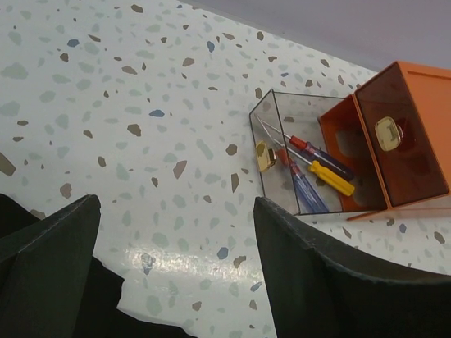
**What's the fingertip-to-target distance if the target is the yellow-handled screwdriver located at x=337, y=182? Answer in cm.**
36 centimeters

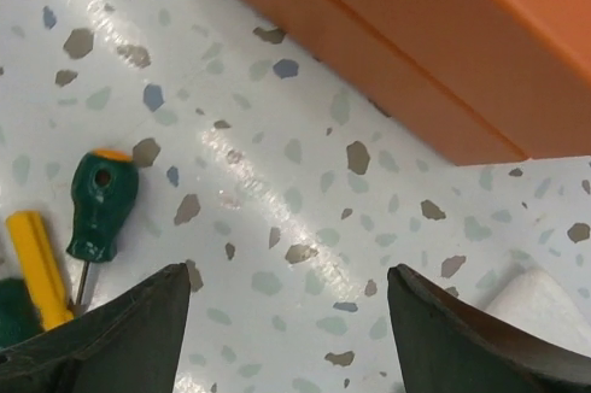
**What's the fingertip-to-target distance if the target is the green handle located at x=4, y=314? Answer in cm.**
18 centimeters

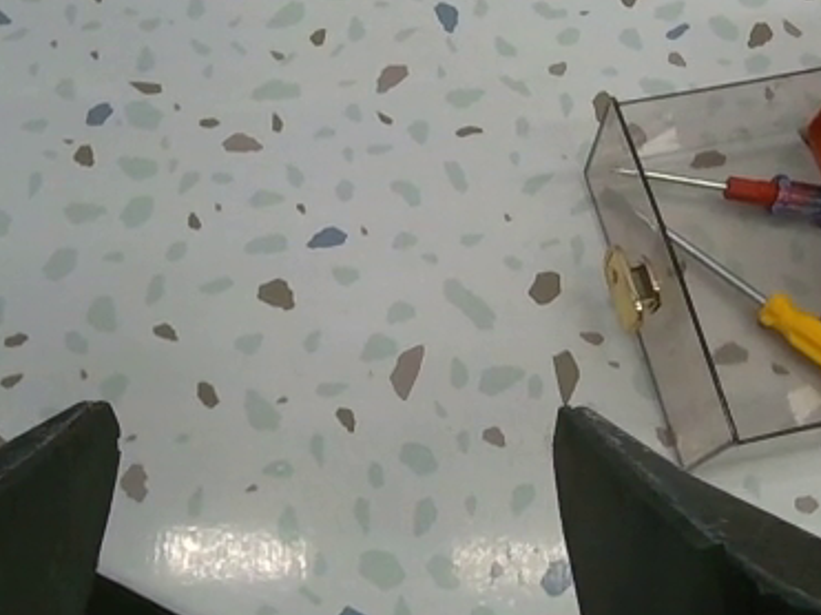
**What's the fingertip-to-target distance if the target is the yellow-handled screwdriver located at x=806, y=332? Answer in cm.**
31 centimeters

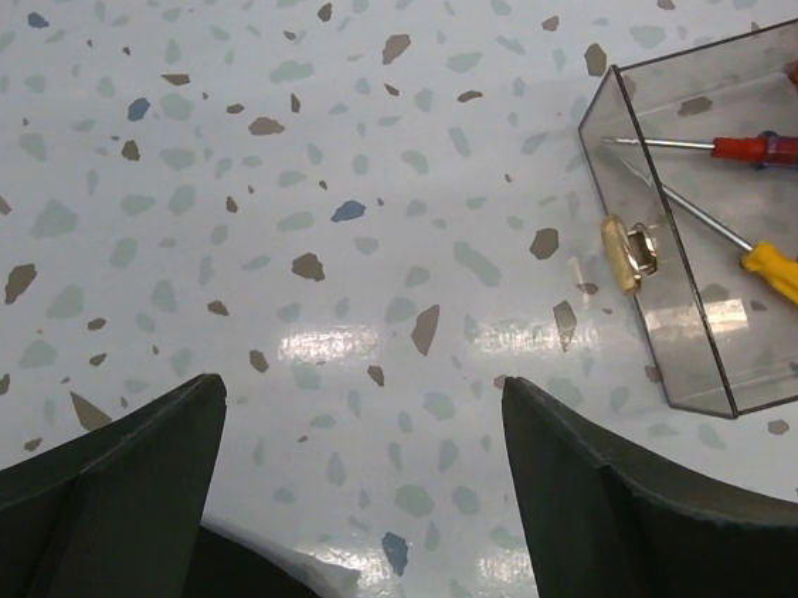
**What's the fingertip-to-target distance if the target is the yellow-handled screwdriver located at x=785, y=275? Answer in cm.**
24 centimeters

